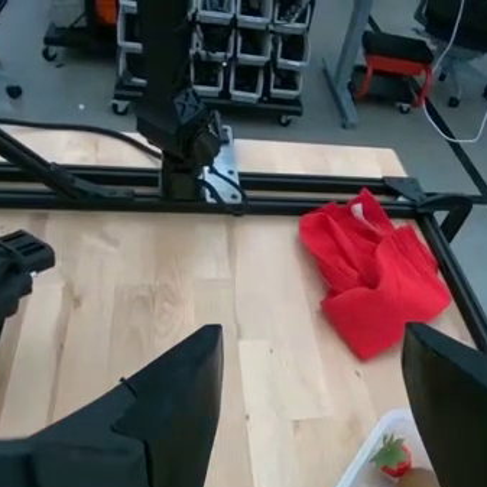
* **width (the small red toy strawberry) (centimetres):** 3.3
* **sensor-to-small red toy strawberry distance (centimetres):** 44.8
